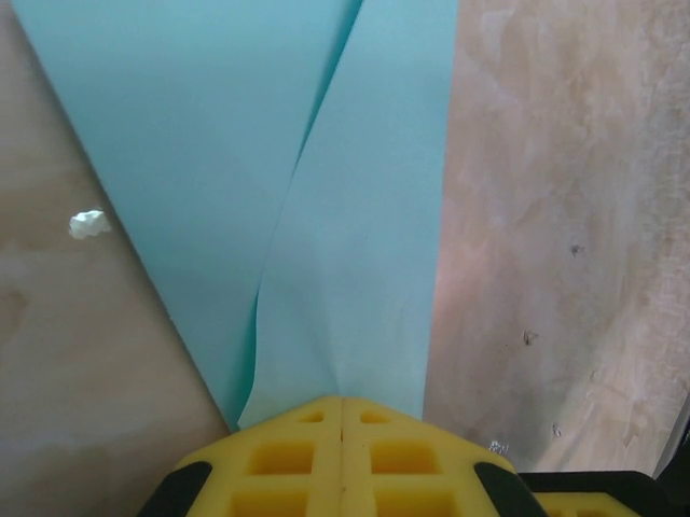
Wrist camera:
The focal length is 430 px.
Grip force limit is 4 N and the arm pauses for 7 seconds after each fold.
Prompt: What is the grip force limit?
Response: The grip force limit is 4 N.

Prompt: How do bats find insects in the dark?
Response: Many bats make high-pitched calls and listen for the echoes that bounce off insects.

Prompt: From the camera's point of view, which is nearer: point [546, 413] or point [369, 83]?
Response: point [369, 83]

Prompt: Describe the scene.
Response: The yellow tips of a gripper with black parts reach in from the bottom edge, right by a folded piece of pale blue paper. The paper lies on a mottled beige and pinkish surface, with a small whitish scrap to its left and some tiny specks to its right.

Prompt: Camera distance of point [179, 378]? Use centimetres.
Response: 7.1

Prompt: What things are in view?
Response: A sheet of light blue paper, a small whitish scrap, a few tiny bits of debris and a yellow and black gripper on a beige surface.

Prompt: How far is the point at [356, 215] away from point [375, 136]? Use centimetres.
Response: 1.8

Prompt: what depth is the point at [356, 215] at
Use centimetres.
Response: 9.1

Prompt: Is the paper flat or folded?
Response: Folded over

